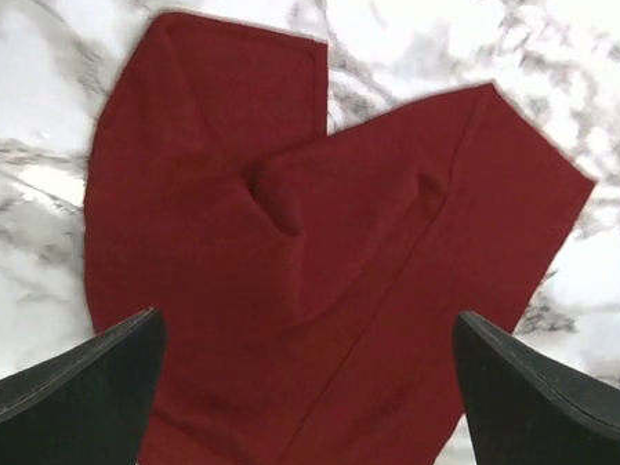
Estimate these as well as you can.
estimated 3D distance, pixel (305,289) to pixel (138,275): 0.112 m
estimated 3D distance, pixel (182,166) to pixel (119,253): 0.069 m
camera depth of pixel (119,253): 0.345 m
